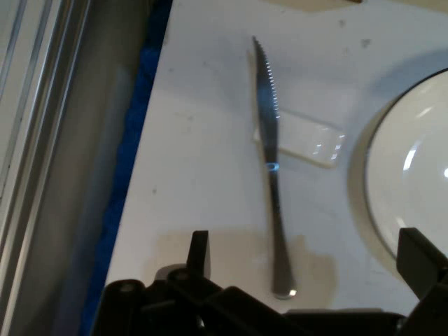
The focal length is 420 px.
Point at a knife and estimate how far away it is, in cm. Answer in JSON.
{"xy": [271, 160], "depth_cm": 36.6}
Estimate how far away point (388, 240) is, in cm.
33.1
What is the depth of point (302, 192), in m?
0.37
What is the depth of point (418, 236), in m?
0.16
